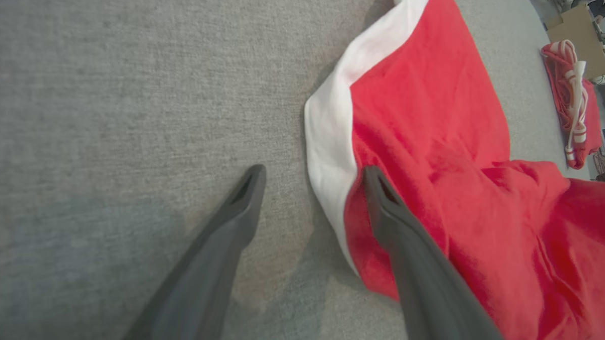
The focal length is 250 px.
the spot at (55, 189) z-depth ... 7.1 cm
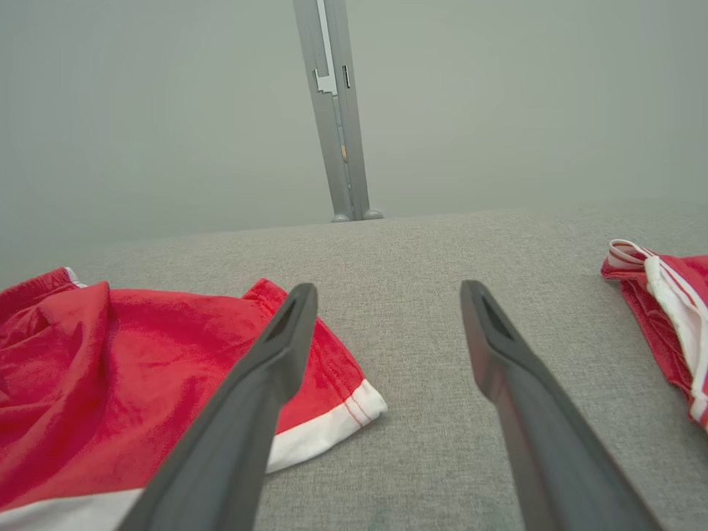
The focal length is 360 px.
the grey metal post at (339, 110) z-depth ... 64.3 cm
